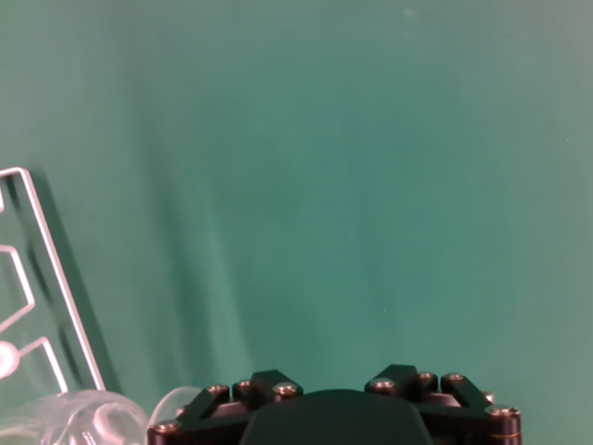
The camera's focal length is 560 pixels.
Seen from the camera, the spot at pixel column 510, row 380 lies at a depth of 0.53m.
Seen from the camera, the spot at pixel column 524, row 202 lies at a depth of 0.52m.
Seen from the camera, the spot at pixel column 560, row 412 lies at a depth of 0.54m.
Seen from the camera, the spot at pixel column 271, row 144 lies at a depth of 0.48m.
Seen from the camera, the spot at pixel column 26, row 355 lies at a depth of 0.46m.
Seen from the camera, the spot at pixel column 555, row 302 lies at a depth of 0.53m.
